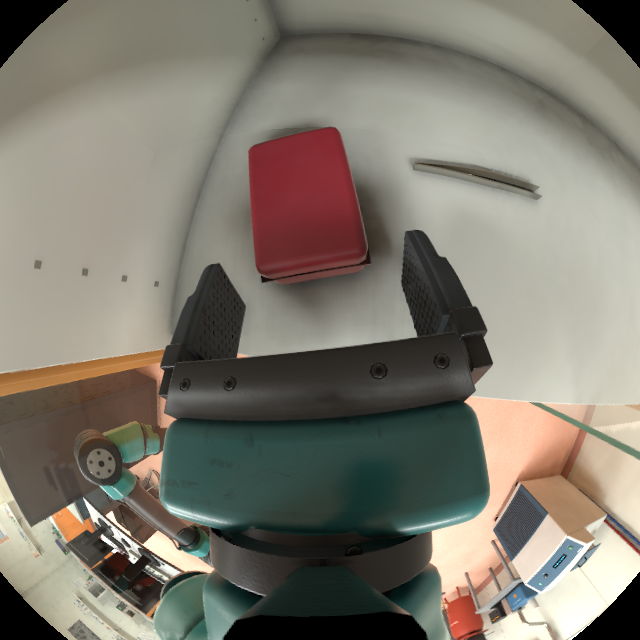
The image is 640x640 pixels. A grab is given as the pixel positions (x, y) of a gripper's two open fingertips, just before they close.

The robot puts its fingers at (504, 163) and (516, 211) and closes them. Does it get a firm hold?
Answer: Yes

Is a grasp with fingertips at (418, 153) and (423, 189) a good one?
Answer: No

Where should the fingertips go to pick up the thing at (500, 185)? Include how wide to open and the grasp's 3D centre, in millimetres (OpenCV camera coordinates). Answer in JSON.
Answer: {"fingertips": [[478, 162], [486, 197]], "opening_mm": 34, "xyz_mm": [128, -111, 141]}

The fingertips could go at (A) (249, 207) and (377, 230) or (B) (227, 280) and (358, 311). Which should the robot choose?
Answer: A

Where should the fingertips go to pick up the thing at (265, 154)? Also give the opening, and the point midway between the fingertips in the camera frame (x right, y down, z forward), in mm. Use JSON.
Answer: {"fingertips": [[246, 225], [378, 202]], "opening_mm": 88, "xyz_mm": [-6, -70, 147]}

